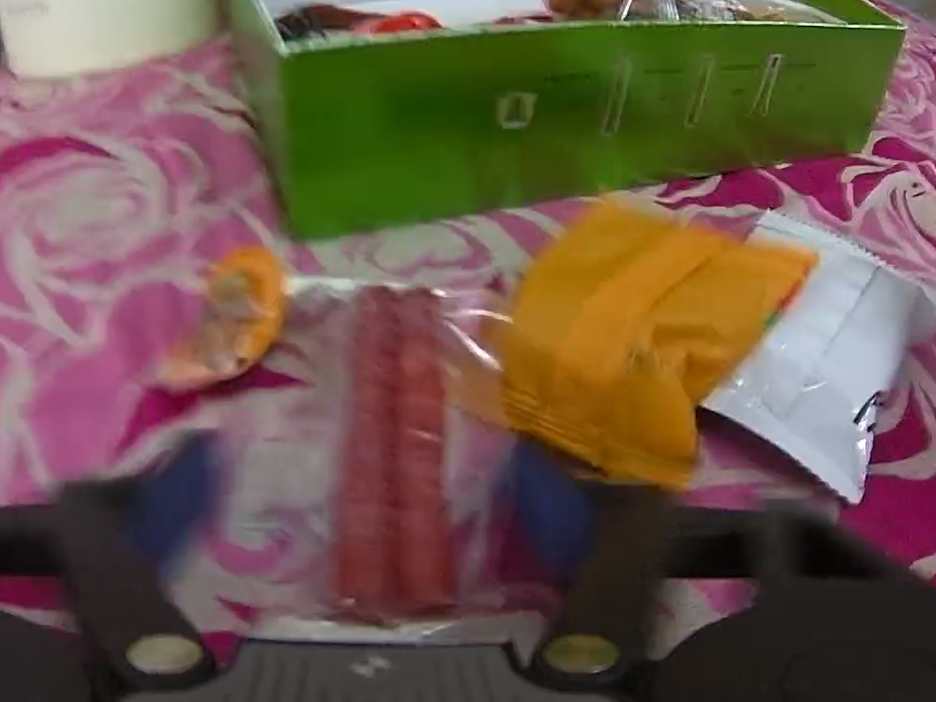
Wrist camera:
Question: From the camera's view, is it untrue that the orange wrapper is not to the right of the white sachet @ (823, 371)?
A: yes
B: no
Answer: B: no

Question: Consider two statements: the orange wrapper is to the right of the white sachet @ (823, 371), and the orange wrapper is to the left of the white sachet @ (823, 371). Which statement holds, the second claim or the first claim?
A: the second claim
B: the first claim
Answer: A: the second claim

